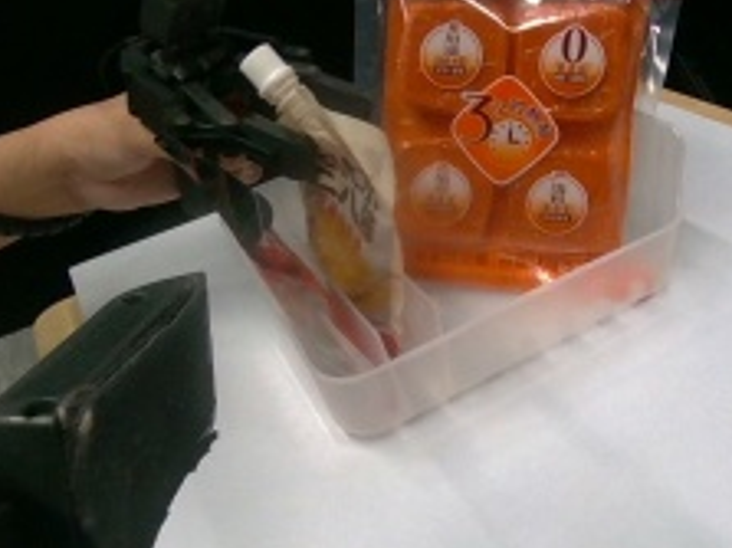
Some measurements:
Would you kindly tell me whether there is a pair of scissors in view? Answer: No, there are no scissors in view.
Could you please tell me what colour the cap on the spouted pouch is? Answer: The cap on the spouted pouch is white.
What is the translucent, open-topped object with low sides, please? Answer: A shallow plastic container.
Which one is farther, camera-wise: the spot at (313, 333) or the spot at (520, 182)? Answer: The spot at (520, 182).
